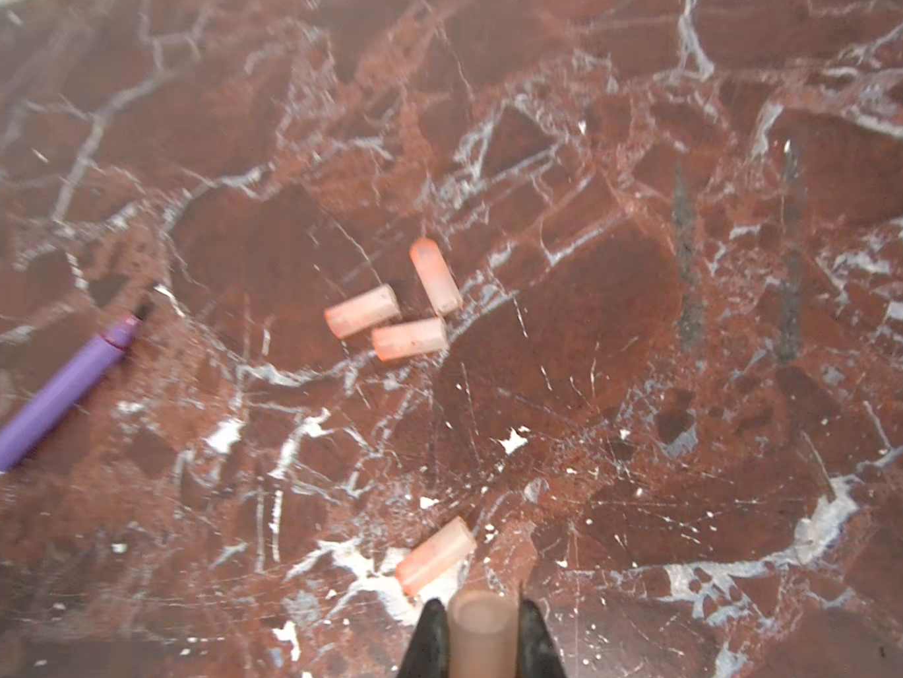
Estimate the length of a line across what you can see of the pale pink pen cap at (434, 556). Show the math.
Real size ≈ 4.1 cm
Endpoints: (400, 583), (468, 530)
Size in pixels = √((468 − 400)² + (583 − 530)²) = 86 px
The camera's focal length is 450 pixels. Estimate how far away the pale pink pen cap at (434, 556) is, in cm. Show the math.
Distance from the camera = focal length × real size / size in pixels = 450 × 4.1 / 86 = 21.5 cm
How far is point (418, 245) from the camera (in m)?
0.233
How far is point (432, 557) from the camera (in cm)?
20.3
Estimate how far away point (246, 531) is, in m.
0.228
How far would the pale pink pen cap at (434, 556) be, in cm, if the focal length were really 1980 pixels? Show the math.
Distance from the camera = focal length × real size / size in pixels = 1980 × 4.1 / 86 = 94.4 cm
